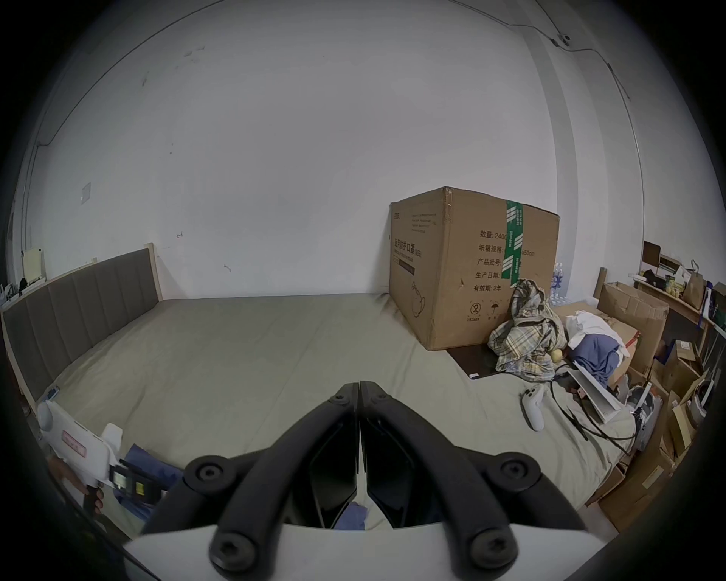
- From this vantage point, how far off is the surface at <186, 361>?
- Approximately 51.4 centimetres.
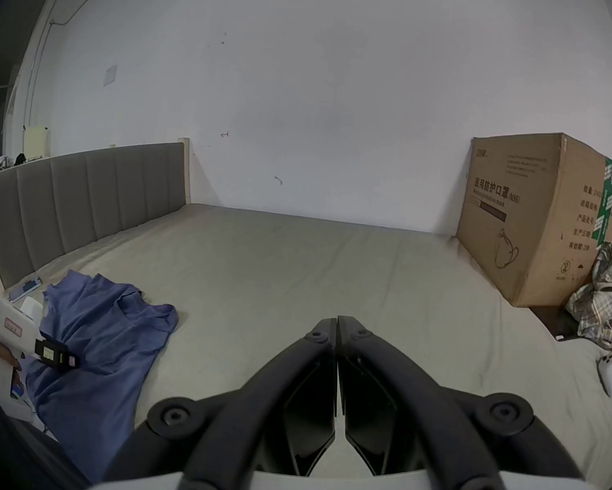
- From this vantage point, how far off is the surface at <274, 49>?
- Approximately 88.8 centimetres.
